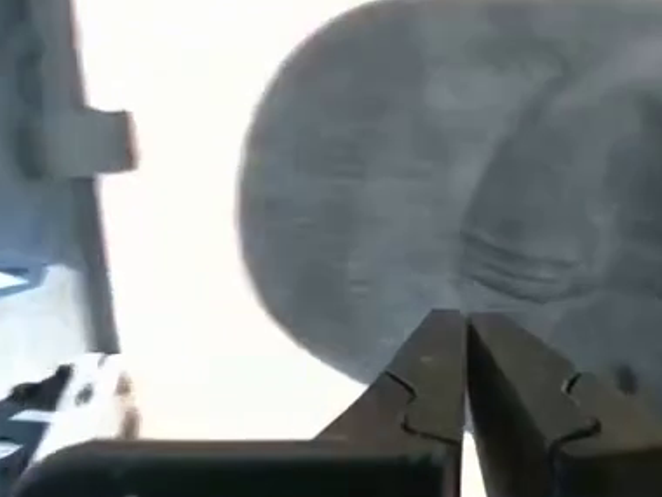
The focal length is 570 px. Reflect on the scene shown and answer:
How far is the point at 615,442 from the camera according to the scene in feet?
0.183

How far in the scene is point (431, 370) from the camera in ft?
0.249

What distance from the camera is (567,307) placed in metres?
0.172

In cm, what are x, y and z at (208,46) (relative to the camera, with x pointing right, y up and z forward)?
(-4.4, 7.3, 21.1)

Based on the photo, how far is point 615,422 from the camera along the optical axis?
0.195 ft

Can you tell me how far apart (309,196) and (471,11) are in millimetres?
79

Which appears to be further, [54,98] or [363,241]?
[54,98]

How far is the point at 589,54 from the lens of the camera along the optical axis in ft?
0.518

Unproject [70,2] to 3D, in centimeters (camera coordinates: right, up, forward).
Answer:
(-9.9, 9.4, 22.7)

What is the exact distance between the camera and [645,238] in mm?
163

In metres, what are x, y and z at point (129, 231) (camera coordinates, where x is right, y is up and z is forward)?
(-0.079, 0.007, 0.239)

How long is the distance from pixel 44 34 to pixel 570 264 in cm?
21.6

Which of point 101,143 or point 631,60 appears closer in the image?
point 631,60

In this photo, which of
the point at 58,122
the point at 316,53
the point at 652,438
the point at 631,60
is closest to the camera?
the point at 652,438

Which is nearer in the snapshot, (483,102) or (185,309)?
(483,102)

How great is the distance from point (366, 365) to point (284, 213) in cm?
6.0

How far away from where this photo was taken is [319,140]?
0.623 feet

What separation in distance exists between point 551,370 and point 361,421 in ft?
0.093

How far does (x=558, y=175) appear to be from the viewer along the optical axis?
0.548 feet

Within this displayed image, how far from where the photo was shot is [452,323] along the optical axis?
94 mm

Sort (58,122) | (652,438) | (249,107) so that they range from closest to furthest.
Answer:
(652,438) → (249,107) → (58,122)

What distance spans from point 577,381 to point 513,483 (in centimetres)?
1.6
